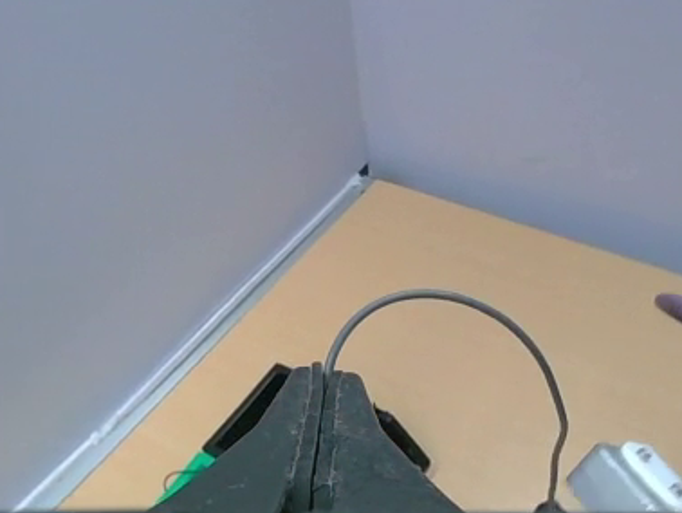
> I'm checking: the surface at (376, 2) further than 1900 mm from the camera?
No.
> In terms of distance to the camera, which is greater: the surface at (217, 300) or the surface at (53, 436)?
surface at (217, 300)
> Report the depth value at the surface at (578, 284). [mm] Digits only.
863
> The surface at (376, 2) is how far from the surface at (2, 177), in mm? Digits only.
519
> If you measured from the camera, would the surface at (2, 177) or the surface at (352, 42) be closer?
surface at (2, 177)
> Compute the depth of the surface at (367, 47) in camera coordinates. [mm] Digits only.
971
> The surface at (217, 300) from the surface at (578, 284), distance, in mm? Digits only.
454
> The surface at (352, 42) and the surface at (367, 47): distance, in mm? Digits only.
22
